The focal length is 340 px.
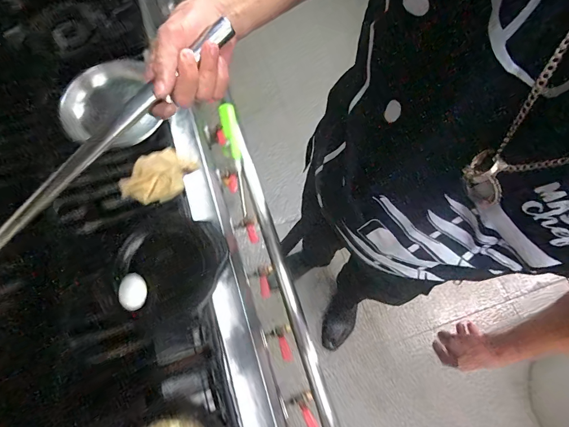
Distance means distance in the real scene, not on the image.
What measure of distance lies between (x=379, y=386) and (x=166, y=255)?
1.064 m

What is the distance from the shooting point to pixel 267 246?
2.326 feet

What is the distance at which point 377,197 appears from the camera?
0.355 m

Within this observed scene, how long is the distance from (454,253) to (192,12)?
36.4cm

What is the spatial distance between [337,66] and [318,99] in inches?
3.13

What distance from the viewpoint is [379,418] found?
4.096ft

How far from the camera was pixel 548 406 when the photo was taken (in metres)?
1.220

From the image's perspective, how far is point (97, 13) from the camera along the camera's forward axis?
2.860 feet

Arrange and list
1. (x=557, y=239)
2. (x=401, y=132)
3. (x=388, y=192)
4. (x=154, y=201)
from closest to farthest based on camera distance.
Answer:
(x=557, y=239) → (x=401, y=132) → (x=388, y=192) → (x=154, y=201)

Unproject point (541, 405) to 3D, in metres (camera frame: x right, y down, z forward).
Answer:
(0.920, 0.689, 1.229)

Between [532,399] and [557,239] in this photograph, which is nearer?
[557,239]

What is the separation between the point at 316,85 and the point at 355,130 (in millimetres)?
455

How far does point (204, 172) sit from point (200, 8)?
0.346 metres

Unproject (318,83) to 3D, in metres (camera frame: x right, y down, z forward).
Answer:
(0.075, -0.287, 0.760)

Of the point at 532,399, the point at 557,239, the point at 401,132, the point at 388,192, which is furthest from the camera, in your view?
the point at 532,399

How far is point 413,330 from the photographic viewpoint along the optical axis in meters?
1.345

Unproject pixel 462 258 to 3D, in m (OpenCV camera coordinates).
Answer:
(0.176, 0.044, 0.339)

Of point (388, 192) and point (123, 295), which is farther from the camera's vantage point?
point (123, 295)

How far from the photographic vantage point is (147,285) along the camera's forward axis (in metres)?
0.578

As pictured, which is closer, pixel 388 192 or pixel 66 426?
pixel 388 192

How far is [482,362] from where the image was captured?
55.8cm

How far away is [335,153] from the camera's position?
0.403 meters

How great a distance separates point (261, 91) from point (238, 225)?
0.295m
